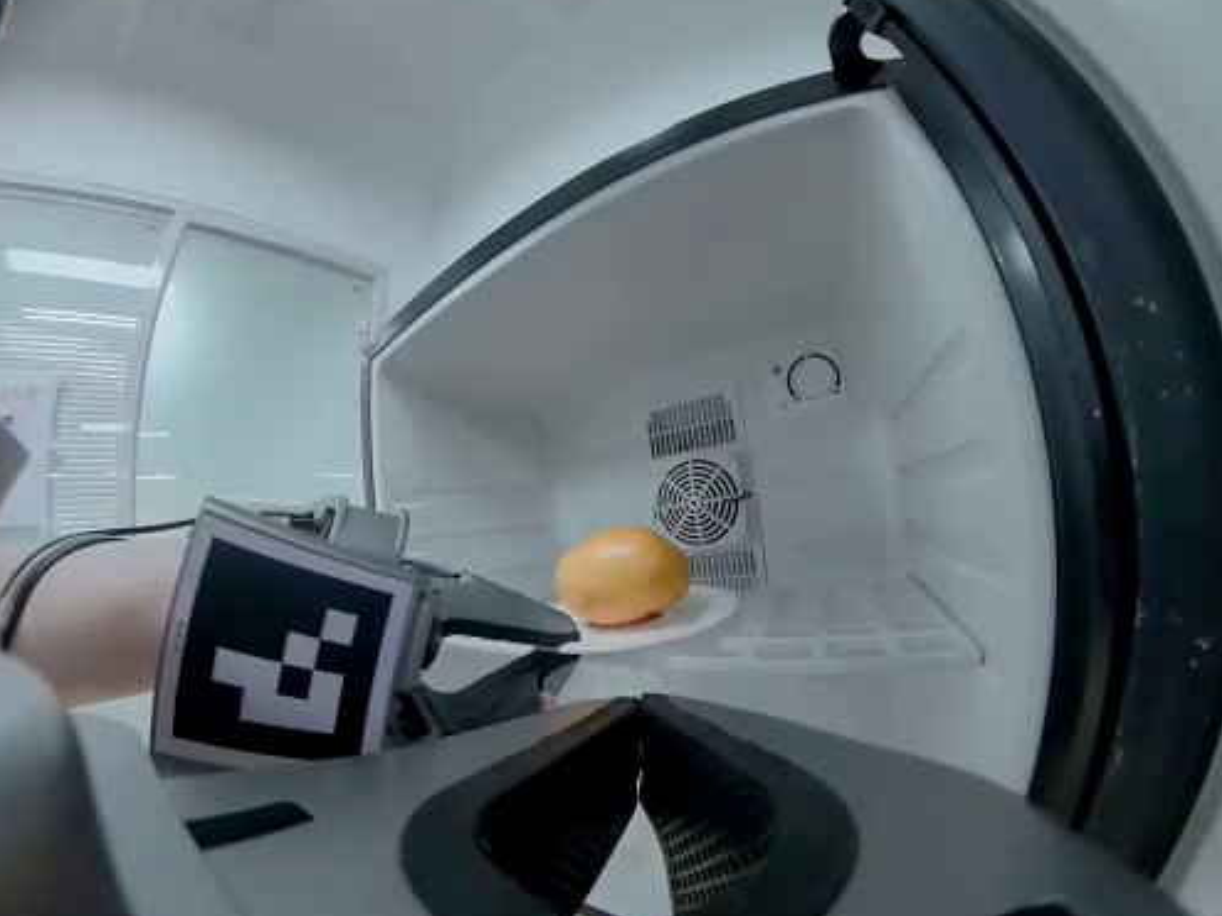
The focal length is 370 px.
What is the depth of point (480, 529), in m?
0.342
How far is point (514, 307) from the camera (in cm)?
22.5
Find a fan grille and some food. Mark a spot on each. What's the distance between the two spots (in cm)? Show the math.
Fan grille: at (699, 499), depth ≈ 36.6 cm
Food: at (620, 574), depth ≈ 23.5 cm
Gap in the image plane ≈ 8.6 cm
Depth gap = 36.6 − 23.5 = 13.1 cm
Total distance = √(gap in the image plane² + depth gap²) = √(8.6² + 13.1²) = 15.7 cm
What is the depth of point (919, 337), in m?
0.157
